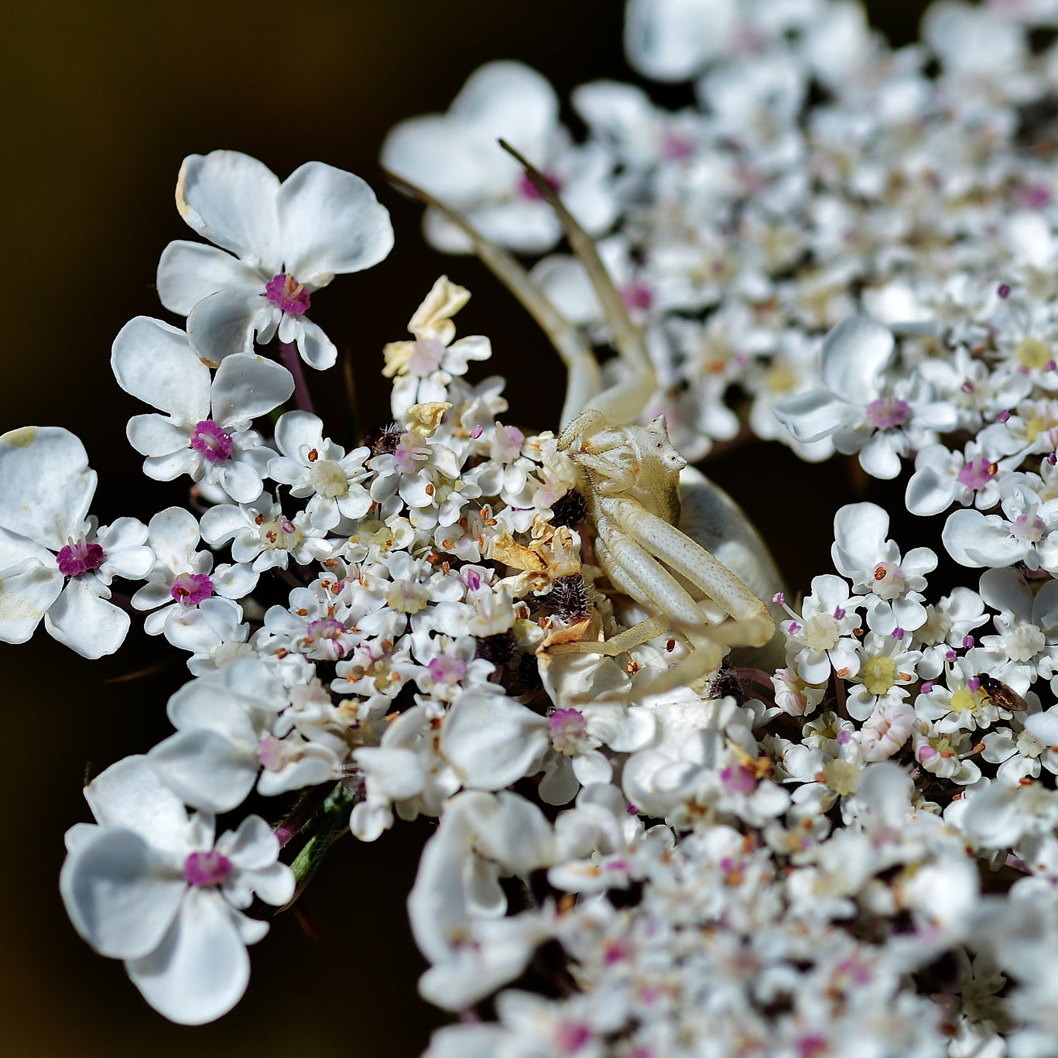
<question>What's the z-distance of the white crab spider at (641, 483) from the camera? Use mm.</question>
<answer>37</answer>
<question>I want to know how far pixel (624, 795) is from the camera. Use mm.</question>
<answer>35</answer>
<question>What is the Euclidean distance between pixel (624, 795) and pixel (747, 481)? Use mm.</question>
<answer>17</answer>
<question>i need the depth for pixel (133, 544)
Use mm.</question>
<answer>36</answer>
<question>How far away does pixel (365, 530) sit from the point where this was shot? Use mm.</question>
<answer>36</answer>
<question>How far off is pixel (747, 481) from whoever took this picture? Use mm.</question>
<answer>50</answer>
